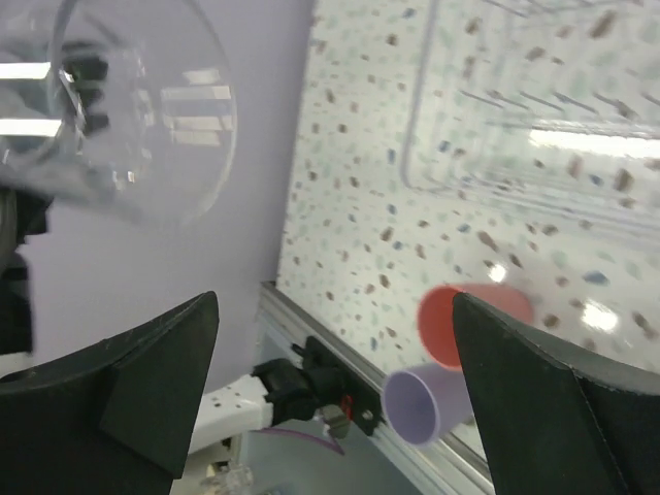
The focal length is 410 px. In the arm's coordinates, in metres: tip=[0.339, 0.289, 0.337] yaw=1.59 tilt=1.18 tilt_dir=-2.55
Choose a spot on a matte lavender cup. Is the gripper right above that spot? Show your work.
Matte lavender cup: at (436, 413)
Spot straight below the gripper: (635, 279)
Offset right in the picture ≈ -0.133 m
Offset up in the picture ≈ -0.129 m
Picture right, in the arm's axes = (cos(yaw), sin(yaw)) = (cos(1.59), sin(1.59)) = (-0.019, 1.000)
Picture up, in the arm's axes = (-sin(yaw), cos(yaw)) = (-1.000, -0.019)
Move = offset right × picture right + offset up × picture up = -0.133 × (-0.019, 1.000) + (-0.129) × (-1.000, -0.019) = (0.132, -0.131) m
Goal = tip + move = (0.339, 0.289) + (0.132, -0.131) = (0.471, 0.158) m
Distance to move = √(0.132² + (-0.131)²) = 0.186 m
Lined up (within 0.02 m)? 0.186 ≥ 0.02, so no
